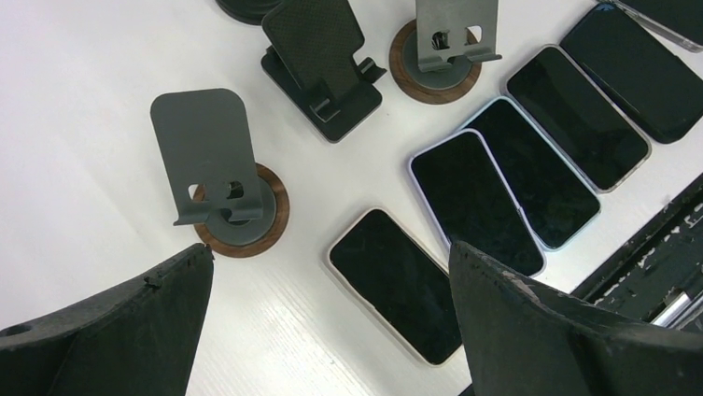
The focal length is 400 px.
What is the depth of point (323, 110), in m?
0.35
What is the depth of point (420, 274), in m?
0.37
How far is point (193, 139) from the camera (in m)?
0.29
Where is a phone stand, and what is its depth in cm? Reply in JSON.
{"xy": [310, 25], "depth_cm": 30.3}
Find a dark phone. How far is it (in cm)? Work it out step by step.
Pixel: (659, 92)
Endpoints: (581, 19), (693, 124)
Size in pixels = √((693 − 581)² + (124 − 19)²) = 154 px
Physical size ≈ 15.3 cm
Distance from the camera = focal length × physical size ÷ size in pixels = 400 × 15.3 ÷ 154 = 39.7 cm
